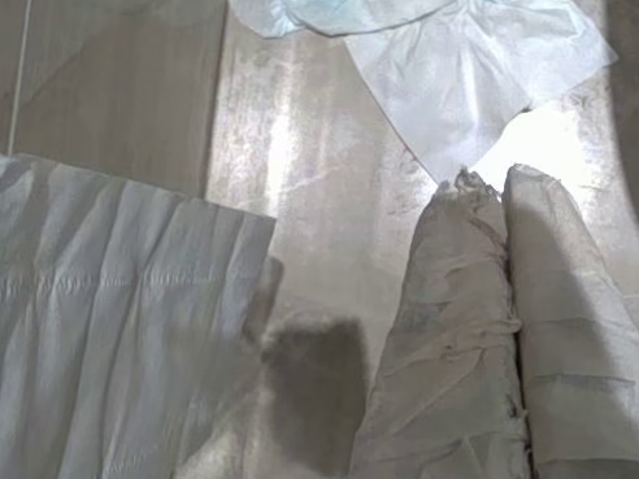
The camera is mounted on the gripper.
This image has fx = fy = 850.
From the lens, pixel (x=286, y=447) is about 605mm away.
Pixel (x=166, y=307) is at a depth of 251mm.
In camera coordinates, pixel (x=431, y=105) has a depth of 605mm.
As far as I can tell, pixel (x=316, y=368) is 607mm from the camera.
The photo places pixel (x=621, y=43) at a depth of 596mm.
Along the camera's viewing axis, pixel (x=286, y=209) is 620mm out.
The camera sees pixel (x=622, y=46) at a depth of 596mm.
